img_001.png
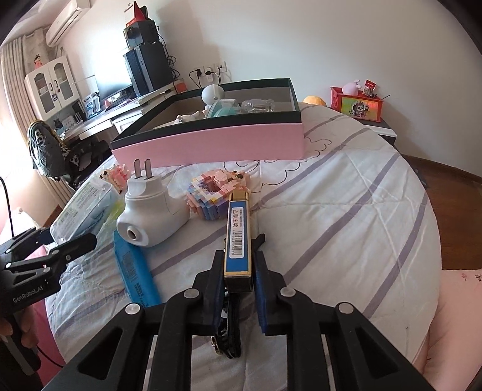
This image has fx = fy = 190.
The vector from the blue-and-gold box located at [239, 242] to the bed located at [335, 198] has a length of 10 cm.
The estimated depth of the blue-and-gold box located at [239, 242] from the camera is 11 cm.
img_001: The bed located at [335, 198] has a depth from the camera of 16 cm.
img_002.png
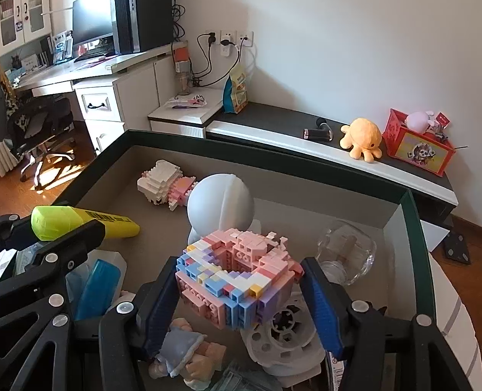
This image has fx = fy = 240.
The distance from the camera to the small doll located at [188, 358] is 10 cm.
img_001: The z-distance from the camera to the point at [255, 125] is 20 cm.
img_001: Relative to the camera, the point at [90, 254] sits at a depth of 15 cm.
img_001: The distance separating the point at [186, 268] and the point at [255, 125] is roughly 15 cm.
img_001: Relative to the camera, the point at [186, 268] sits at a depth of 13 cm.
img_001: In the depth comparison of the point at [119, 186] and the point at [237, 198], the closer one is the point at [237, 198].
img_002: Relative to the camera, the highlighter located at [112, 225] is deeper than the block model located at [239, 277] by 6 cm.
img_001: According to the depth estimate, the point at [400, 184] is 15 cm from the camera.
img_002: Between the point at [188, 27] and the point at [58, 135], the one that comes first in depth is the point at [188, 27].
